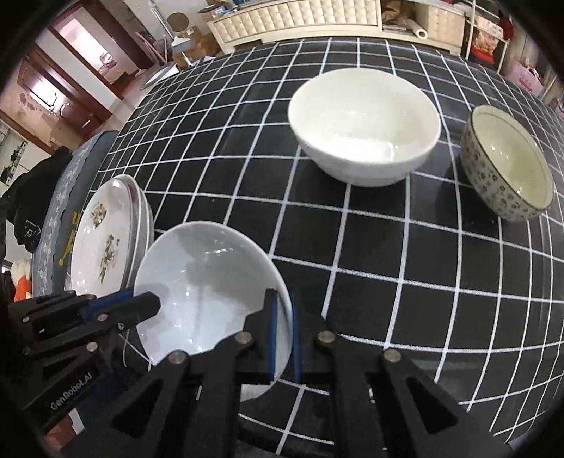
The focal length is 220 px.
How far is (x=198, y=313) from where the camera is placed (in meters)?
0.15

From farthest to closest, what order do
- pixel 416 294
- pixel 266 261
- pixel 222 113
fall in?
pixel 222 113
pixel 416 294
pixel 266 261

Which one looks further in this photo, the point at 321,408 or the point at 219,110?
the point at 219,110

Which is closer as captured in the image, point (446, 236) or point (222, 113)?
point (446, 236)

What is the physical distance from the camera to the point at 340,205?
0.548 ft

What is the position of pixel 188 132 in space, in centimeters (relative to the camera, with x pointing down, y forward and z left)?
(-14.8, 25.5, 13.1)

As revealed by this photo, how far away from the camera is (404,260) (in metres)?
0.14

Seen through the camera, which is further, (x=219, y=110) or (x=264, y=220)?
(x=219, y=110)

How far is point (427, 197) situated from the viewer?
0.486 ft

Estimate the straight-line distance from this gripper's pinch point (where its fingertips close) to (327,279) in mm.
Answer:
40

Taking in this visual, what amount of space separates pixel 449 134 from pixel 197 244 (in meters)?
0.26

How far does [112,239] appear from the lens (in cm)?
20.5

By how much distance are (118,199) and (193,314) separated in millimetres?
177

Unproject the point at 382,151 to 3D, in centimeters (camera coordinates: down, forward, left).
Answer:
(-7.8, 16.6, -8.8)

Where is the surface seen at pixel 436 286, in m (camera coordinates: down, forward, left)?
(0.035, 0.128, -0.113)

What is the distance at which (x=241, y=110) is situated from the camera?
0.24 meters

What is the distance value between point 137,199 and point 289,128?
0.554 ft

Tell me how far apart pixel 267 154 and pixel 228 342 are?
0.583ft

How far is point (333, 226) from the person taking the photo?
0.16 m

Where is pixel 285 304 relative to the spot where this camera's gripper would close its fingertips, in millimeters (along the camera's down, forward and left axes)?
(-5, -26, 0)

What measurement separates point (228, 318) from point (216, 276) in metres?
0.03

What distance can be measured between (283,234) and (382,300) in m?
0.09

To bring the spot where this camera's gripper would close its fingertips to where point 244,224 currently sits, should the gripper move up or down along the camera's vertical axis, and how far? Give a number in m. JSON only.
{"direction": "up", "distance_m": 0.049}

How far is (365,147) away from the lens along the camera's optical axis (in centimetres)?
17.1

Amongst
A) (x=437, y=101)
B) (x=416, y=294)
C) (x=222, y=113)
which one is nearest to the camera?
(x=416, y=294)

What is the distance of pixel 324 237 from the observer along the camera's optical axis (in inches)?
6.43

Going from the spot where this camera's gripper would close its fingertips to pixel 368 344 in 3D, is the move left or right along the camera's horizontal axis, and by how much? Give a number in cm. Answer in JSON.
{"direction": "right", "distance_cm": 5.9}
